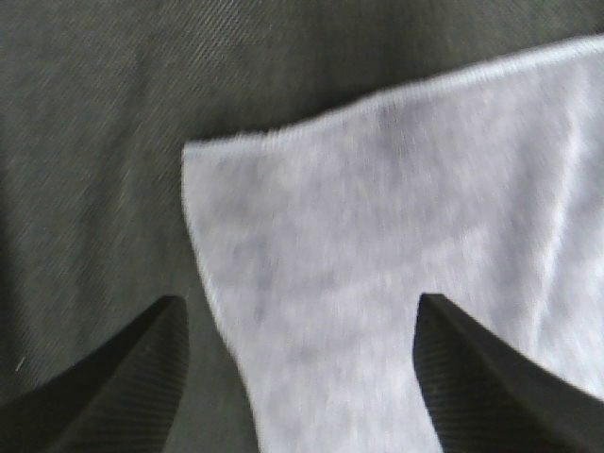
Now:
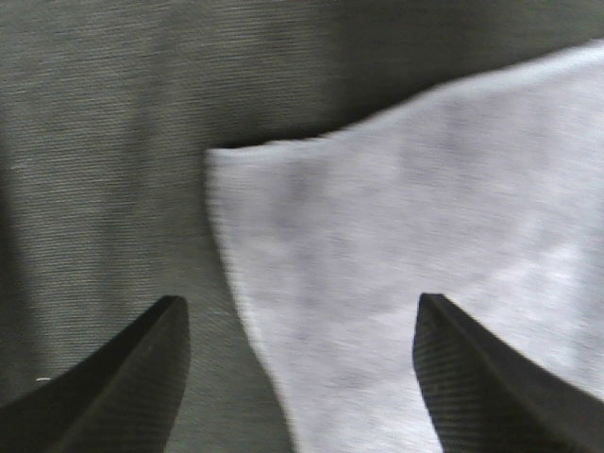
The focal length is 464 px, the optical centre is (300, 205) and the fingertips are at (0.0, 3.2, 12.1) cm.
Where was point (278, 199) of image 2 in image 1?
[241, 189]
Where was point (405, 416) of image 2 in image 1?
[349, 387]
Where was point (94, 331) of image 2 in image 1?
[71, 316]
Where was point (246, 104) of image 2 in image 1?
[216, 103]
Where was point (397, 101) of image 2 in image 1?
[341, 103]
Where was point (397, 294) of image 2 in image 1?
[340, 275]
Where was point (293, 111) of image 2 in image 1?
[255, 110]
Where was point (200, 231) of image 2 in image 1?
[174, 219]
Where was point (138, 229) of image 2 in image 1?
[116, 220]
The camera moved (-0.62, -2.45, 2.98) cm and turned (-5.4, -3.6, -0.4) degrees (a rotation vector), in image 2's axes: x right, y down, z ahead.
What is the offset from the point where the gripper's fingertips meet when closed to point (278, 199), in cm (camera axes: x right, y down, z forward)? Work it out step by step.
In image 1: (241, 189)
Lens distortion: small
With the camera's turn undone = (241, 189) rotated by (5.4, 3.6, 0.4) degrees = (270, 145)
Parallax in y = 145 - 199 = -54 px
Pixels from centre = 145 - 205 = -60 px
Depth = (focal length * move down - pixels from centre * move ahead) / parallax = (464 * (-2.45) - (-60) * 2.98) / (-54) = (-1136.8 - (-178.8)) / (-54) = -958 / (-54) = 17.7 cm
Right of the camera = (x - centre x) * depth / focal length = (278 - 300) * 17.7 / 464 = -0.8 cm
Down from the camera = (y - centre y) * depth / focal length = (199 - 205) * 17.7 / 464 = -0.2 cm
Offset = (right, down, depth) - fingertips = (-0.8, -0.2, 17.7) - (0.0, 3.2, 12.1) = (-0.8, -3.4, 5.6) cm
Between the fingers? no
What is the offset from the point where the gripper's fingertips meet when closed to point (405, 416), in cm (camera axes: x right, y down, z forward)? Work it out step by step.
In image 1: (349, 387)
Lens distortion: small
With the camera's turn undone = (349, 387) rotated by (5.4, 3.6, 0.4) degrees = (376, 340)
Parallax in y = 340 - 416 = -76 px
Pixels from centre = 340 - 205 = 135 px
Depth = (focal length * move down - pixels from centre * move ahead) / parallax = (464 * (-2.45) - 135 * 2.98) / (-76) = (-1136.8 - 402.3) / (-76) = -1539.1 / (-76) = 20.3 cm
Right of the camera: about 4.5 cm
Down from the camera: about 9.1 cm
Offset = (right, down, depth) - fingertips = (4.5, 9.1, 20.3) - (0.0, 3.2, 12.1) = (4.5, 5.9, 8.2) cm
Between the fingers? no
